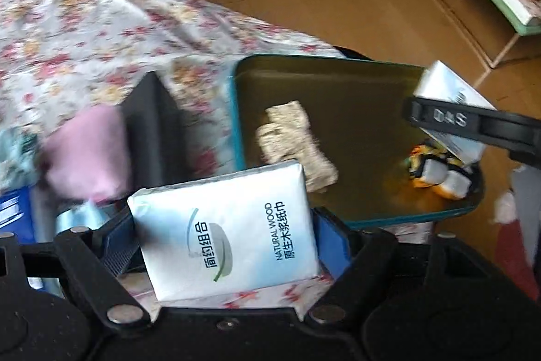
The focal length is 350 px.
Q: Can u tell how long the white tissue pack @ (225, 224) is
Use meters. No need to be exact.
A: About 0.07 m
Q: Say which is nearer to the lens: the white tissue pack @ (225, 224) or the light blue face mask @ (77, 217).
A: The white tissue pack
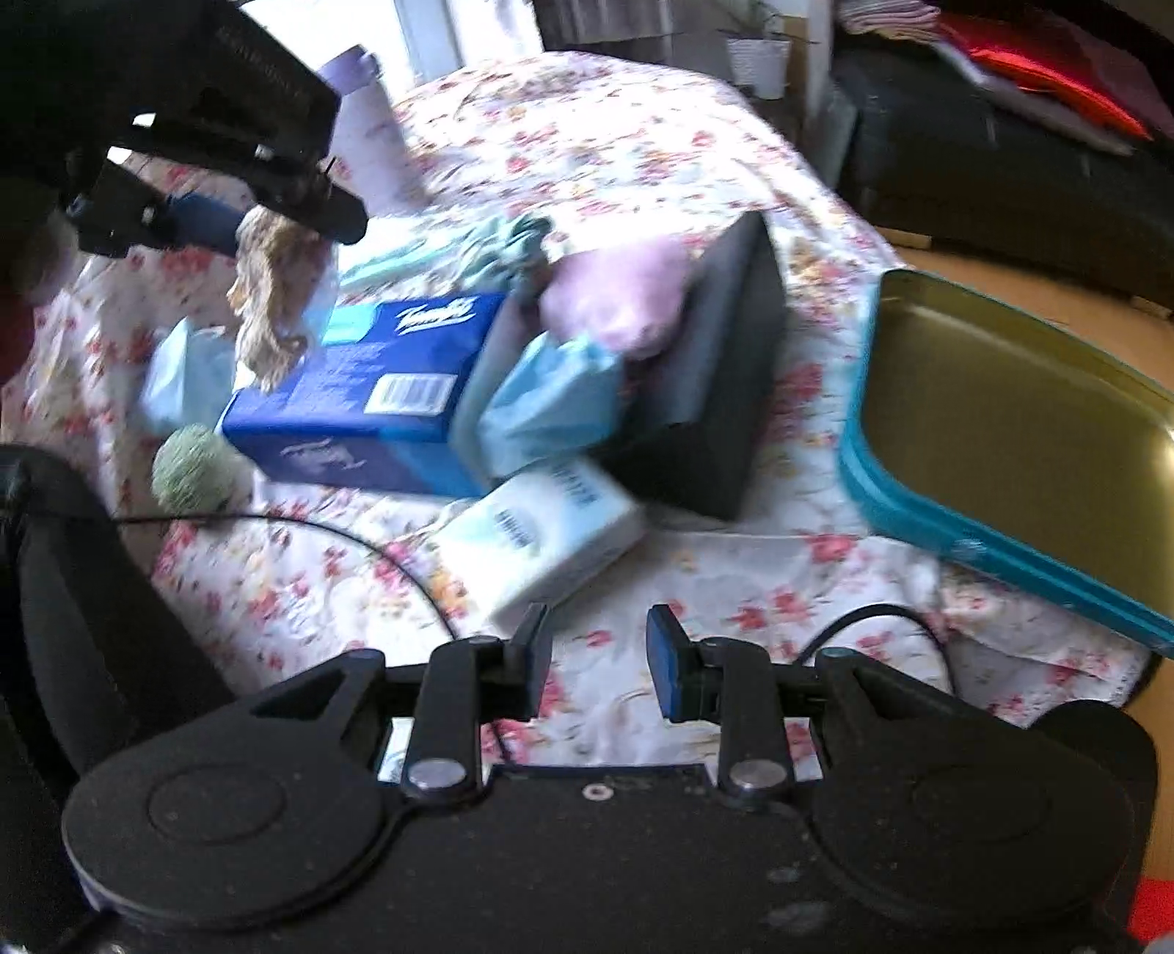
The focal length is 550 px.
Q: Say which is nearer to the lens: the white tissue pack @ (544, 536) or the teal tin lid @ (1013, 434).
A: The white tissue pack
